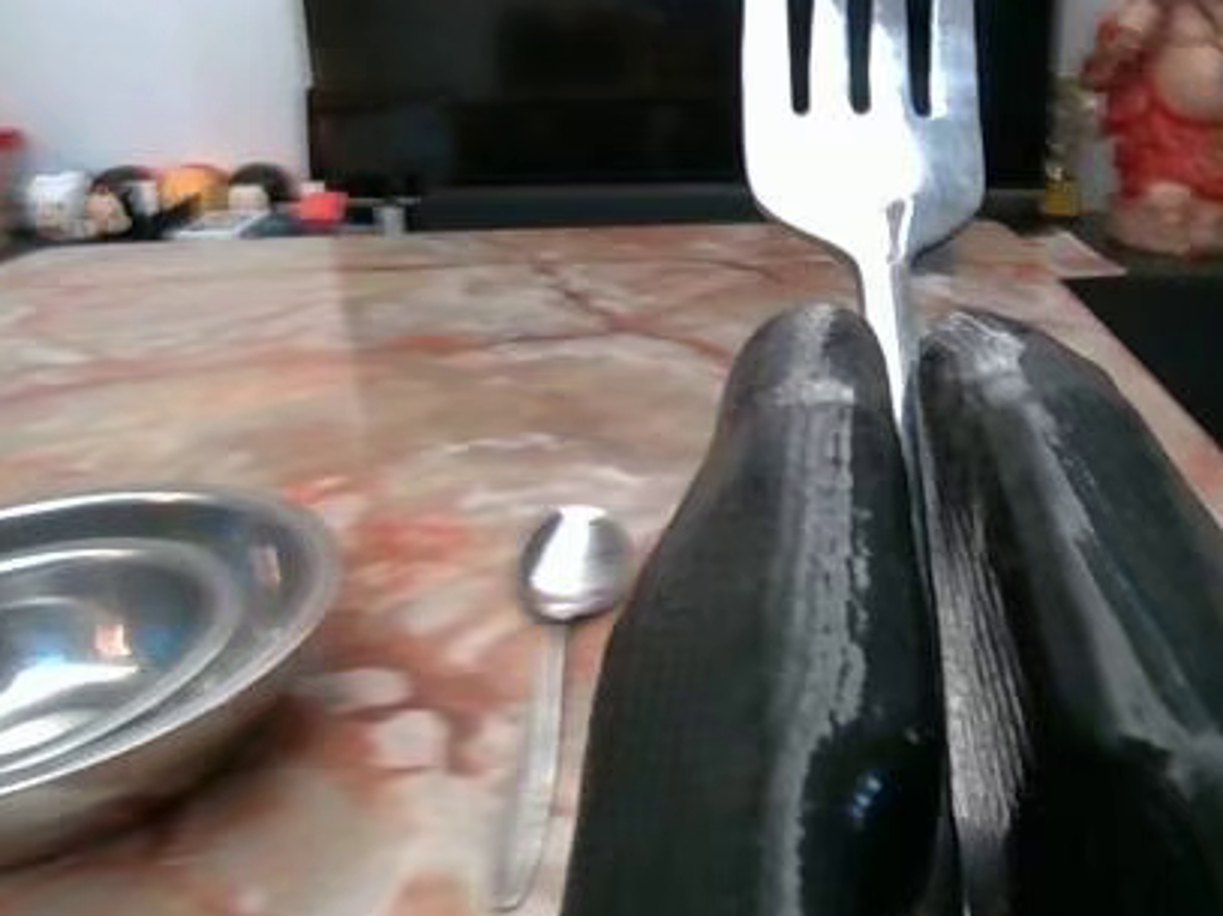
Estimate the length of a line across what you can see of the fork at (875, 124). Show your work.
True size ~ 2.4 cm
Opposite edges: (743, 124), (978, 124)
Apparent size = 978 - 743 = 235 px
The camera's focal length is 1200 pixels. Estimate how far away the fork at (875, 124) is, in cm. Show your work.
Depth = focal length * true size / apparent size = 1200 * 2.4 / 235 = 12.3 cm
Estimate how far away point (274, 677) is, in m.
0.302
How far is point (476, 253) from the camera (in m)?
0.961
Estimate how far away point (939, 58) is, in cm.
12.3
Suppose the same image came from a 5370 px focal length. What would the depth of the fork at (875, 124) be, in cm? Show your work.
Depth = focal length * true size / apparent size = 5370 * 2.4 / 235 = 54.8 cm
